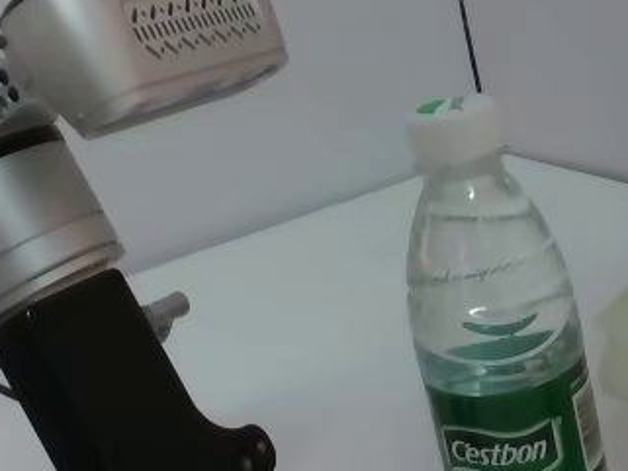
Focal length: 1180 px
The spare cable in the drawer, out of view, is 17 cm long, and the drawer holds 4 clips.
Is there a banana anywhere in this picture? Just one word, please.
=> No
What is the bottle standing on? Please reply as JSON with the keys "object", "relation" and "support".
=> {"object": "bottle", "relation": "on", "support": "white surface"}
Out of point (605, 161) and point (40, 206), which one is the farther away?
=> point (605, 161)
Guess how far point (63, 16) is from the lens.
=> 333 millimetres
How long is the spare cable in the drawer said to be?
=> 17 cm long
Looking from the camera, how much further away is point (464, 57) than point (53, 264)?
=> 657 millimetres
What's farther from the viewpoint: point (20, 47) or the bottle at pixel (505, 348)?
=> the bottle at pixel (505, 348)
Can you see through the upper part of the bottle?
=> Yes, the upper part of the bottle is clear.
